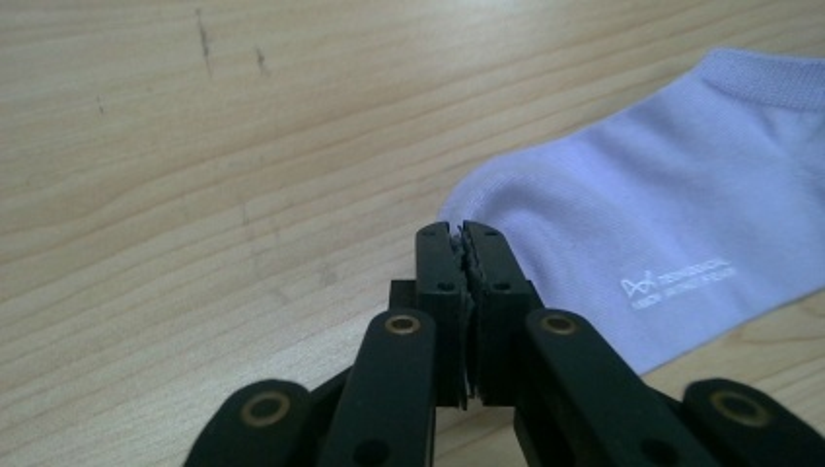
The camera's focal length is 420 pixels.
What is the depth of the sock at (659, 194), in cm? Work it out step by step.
True size ~ 8.0 cm
Edges: (620, 114), (725, 329)
Apparent size = sqrt((725 - 620)**2 + (329 - 114)**2) = 239 px
Depth = focal length * true size / apparent size = 420 * 8.0 / 239 = 14.1 cm
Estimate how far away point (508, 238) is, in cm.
12.6
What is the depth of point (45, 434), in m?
0.116
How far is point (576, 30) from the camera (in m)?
0.191
